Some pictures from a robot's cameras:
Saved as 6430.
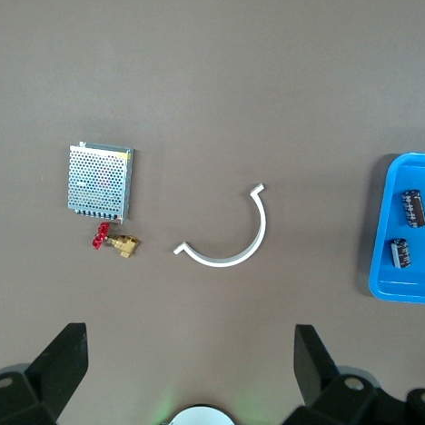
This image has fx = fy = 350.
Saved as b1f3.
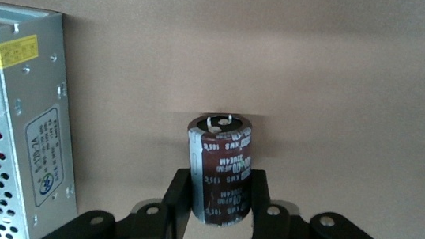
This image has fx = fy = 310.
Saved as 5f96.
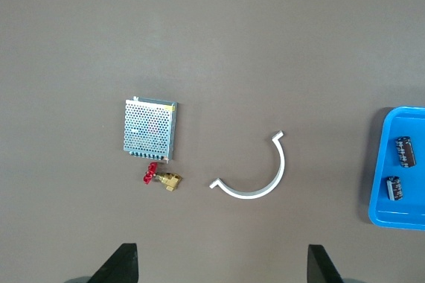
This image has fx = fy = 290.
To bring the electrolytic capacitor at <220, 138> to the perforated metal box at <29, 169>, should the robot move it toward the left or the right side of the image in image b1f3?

left

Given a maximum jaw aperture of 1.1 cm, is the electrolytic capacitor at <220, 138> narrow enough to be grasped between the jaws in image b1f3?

No

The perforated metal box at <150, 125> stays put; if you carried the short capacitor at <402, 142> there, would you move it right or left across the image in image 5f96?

left

